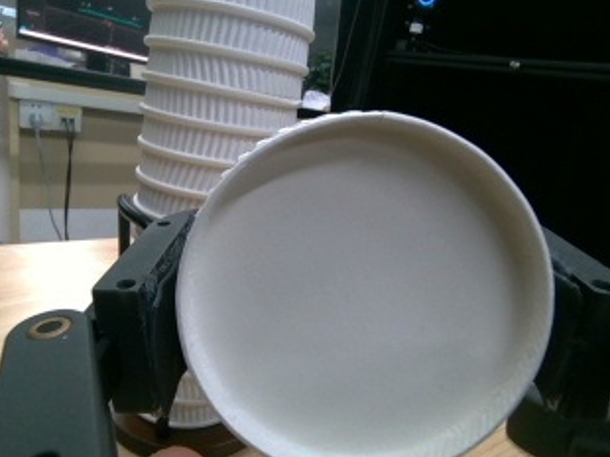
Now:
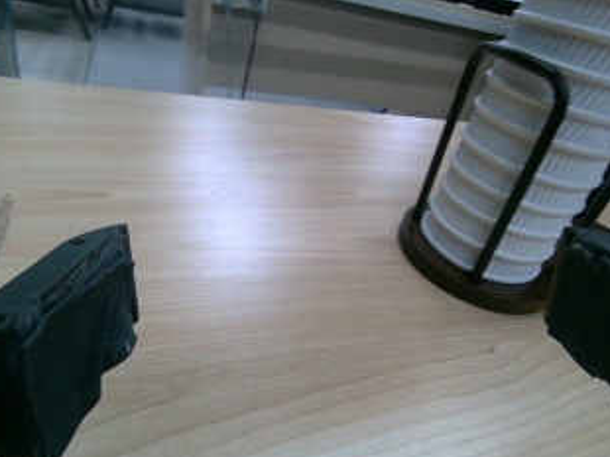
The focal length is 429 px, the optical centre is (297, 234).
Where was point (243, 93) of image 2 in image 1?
[65, 213]
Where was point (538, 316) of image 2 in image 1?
[239, 454]
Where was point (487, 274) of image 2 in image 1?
[172, 423]
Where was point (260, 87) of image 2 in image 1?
[84, 203]
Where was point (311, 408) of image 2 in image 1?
out of view
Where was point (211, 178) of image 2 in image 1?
out of view
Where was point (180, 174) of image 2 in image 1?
out of view
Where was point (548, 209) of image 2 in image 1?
hidden
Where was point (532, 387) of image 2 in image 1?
out of view
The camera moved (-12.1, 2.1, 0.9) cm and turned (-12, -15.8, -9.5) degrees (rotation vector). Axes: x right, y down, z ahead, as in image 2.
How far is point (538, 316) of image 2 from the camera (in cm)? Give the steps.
Match in image 1: (239, 454)
Lens distortion: small
Without the rotation = (239, 454) rotated by (12, 15.8, 9.5) degrees = (332, 347)
Shift in x = 332 - 538 = -206 px
Pixels from centre = 332 - 297 = 35 px
Depth = (focal length × move right - pixels from centre × move ahead) / shift = (429 × (-12.1) - 35 × 0.9) / (-206) = (-5190.9 - 31.5) / (-206) = -5222.4 / (-206) = 25.4 cm
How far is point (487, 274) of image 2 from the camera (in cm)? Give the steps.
Match in image 1: (172, 423)
Lens distortion: small
Without the rotation = (172, 423) rotated by (12, 15.8, 9.5) degrees = (278, 306)
Shift in x = 278 - 487 = -209 px
Pixels from centre = 278 - 297 = -19 px
Depth = (focal length × move right - pixels from centre × move ahead) / shift = (429 × (-12.1) - (-19) × 0.9) / (-209) = (-5190.9 - (-17.1)) / (-209) = -5173.8 / (-209) = 24.8 cm
